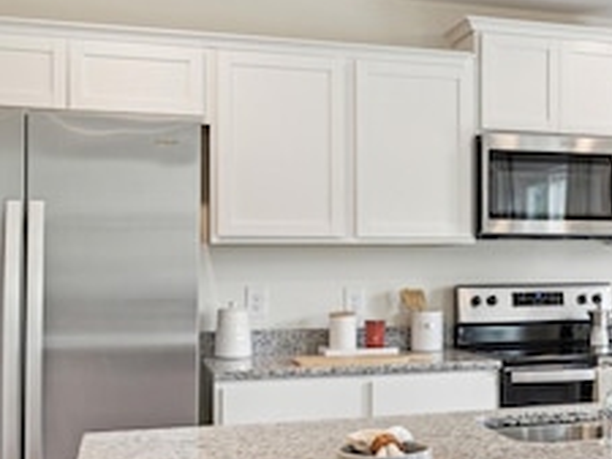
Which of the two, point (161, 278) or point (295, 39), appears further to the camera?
point (295, 39)

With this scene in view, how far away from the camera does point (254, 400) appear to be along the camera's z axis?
3.58m

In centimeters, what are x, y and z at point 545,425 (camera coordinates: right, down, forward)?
(57, 47, 225)

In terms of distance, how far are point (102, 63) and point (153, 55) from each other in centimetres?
18

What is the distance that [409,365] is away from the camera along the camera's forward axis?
368 cm

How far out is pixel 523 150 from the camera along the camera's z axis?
13.4ft

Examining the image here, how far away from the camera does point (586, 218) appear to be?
163 inches

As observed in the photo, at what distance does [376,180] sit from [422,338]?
69cm

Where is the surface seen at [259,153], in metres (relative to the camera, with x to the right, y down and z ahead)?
(-0.16, -0.29, 3.97)

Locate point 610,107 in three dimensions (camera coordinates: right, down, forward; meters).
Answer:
(1.34, -0.55, 4.21)

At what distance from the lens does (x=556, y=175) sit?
412 cm

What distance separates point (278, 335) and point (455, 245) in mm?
868

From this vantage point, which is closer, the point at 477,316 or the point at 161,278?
the point at 161,278

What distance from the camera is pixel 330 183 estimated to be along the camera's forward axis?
13.2 ft

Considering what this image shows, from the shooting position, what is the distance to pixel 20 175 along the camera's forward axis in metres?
3.36

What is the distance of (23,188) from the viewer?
335 cm

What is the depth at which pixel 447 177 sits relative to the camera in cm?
409

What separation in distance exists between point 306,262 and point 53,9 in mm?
1364

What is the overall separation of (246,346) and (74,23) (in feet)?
4.44

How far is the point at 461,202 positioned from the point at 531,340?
30.0 inches

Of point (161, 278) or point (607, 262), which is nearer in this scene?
point (161, 278)
